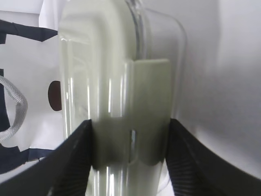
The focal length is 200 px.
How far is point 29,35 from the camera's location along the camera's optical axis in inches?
13.49

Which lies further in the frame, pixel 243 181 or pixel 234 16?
pixel 234 16

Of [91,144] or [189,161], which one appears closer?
[189,161]

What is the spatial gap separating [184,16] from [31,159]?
0.389 metres

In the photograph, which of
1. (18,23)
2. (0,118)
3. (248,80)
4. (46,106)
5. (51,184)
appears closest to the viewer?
(51,184)

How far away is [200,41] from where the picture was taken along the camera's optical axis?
120 mm

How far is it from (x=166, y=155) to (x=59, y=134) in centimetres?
31.1

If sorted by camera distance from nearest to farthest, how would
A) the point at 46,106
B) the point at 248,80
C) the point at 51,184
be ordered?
1. the point at 51,184
2. the point at 248,80
3. the point at 46,106

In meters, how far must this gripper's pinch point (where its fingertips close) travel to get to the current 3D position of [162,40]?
0.068

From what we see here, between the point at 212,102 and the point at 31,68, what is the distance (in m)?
0.302

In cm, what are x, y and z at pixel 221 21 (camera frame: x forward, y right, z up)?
(10.6, 4.8, 3.6)

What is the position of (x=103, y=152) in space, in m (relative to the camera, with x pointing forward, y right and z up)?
(0.098, -0.013, -0.030)

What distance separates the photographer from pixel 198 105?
126 mm

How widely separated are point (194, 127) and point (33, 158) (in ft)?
1.186

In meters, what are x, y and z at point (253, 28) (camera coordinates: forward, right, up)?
(0.093, 0.056, 0.029)

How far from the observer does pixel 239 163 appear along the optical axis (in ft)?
0.348

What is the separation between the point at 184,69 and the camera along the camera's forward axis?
13.3 cm

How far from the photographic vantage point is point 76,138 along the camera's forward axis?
0.093 metres

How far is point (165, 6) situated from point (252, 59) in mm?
74

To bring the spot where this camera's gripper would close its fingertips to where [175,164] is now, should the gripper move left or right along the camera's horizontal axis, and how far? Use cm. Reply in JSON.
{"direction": "right", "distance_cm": 2.2}

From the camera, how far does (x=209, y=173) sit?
6.7 centimetres

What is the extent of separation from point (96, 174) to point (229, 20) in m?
0.105

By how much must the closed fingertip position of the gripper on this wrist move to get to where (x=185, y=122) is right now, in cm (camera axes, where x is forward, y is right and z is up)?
(1.7, 3.8, 0.3)

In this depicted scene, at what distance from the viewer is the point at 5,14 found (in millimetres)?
792

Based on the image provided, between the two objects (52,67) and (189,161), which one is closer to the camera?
(189,161)

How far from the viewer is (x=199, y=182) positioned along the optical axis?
0.217ft

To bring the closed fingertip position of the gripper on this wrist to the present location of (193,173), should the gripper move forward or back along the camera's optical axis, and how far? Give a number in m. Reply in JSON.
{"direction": "back", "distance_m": 0.049}
